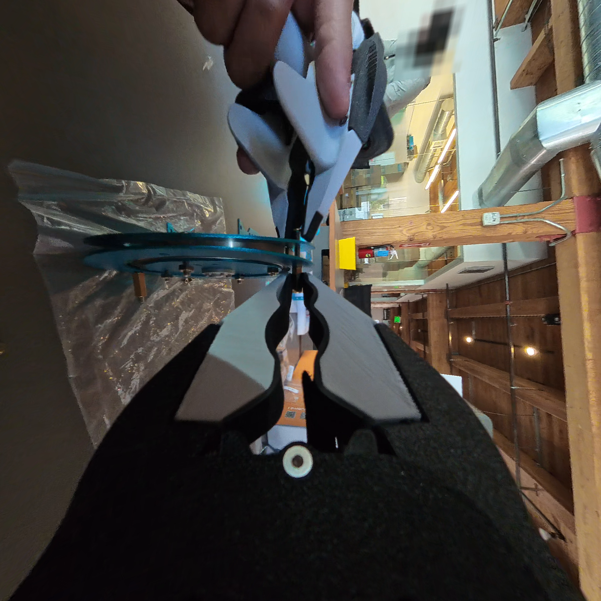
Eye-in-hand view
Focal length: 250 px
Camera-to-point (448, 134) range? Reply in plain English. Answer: I'd estimate 4.167 meters.
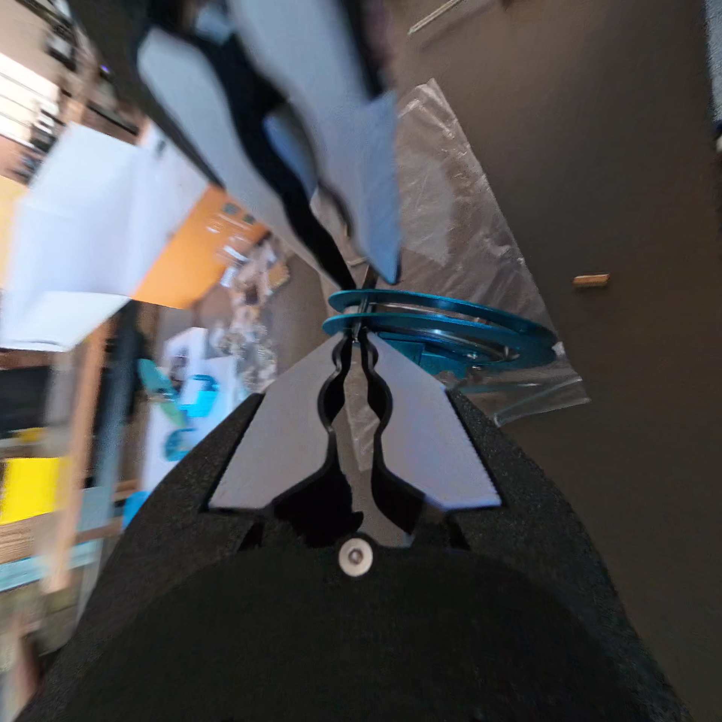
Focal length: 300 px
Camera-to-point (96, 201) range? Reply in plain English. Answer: I'd estimate 0.646 meters.
